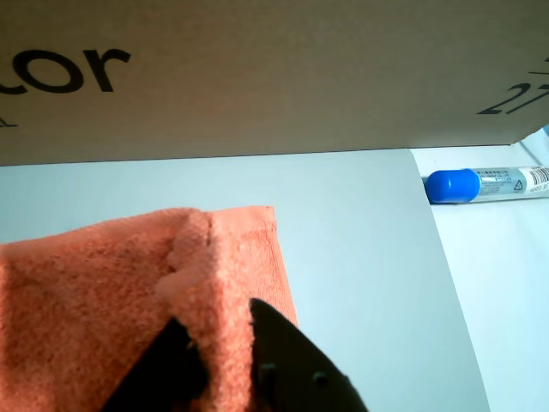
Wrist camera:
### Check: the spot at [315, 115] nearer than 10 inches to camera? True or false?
True.

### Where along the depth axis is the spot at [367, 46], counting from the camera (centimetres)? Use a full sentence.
The camera is separated from the spot at [367, 46] by 14 centimetres.

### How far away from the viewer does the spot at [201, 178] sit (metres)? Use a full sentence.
The depth of the spot at [201, 178] is 0.22 metres.

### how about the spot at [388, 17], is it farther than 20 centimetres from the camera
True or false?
False.

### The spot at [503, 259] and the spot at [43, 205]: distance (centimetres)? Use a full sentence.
The spot at [503, 259] and the spot at [43, 205] are 34 centimetres apart.

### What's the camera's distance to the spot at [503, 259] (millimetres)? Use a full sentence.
The depth of the spot at [503, 259] is 234 millimetres.

